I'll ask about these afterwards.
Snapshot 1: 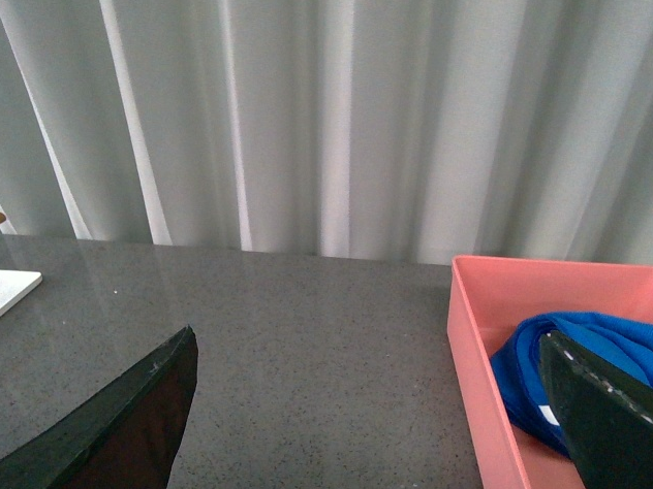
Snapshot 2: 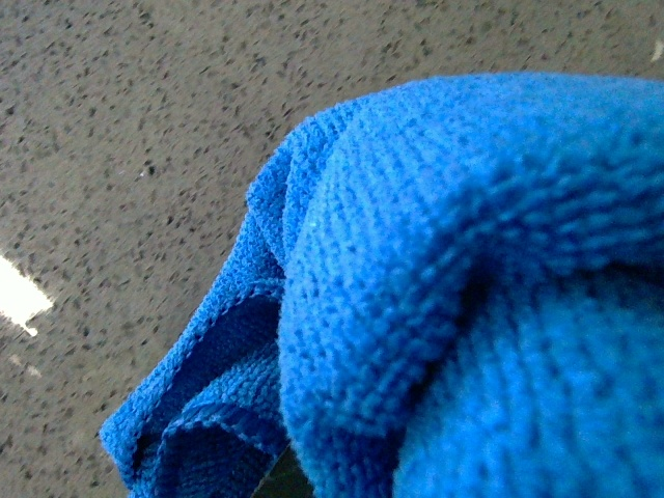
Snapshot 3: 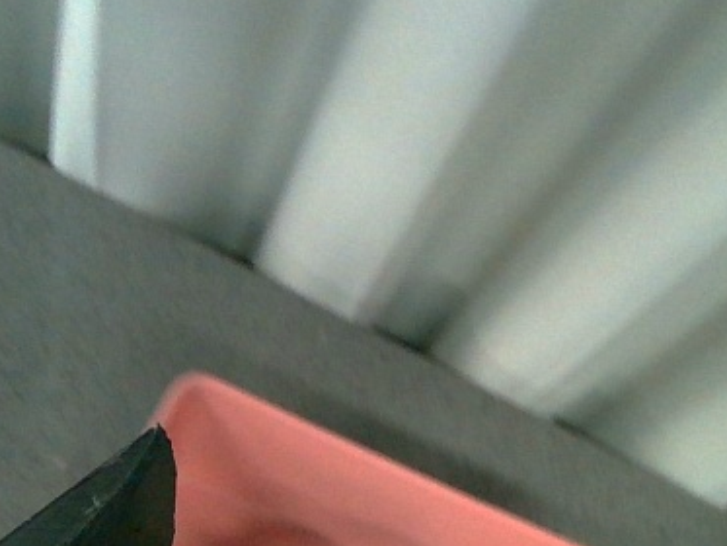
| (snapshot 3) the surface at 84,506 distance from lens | 0.084 metres. |
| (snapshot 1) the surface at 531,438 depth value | 0.394 metres. |
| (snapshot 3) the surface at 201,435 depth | 0.405 metres. |
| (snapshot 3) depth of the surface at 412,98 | 0.406 metres. |
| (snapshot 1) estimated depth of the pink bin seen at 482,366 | 0.347 metres. |
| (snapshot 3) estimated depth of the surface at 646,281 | 0.440 metres. |
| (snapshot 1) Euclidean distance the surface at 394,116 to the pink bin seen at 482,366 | 0.377 metres. |
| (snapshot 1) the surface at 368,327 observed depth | 0.536 metres. |
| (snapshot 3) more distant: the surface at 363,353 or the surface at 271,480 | The surface at 363,353. |
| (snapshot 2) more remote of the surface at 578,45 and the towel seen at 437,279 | The surface at 578,45. |
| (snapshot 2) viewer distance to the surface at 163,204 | 0.127 metres. |
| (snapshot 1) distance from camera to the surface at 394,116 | 0.587 metres. |
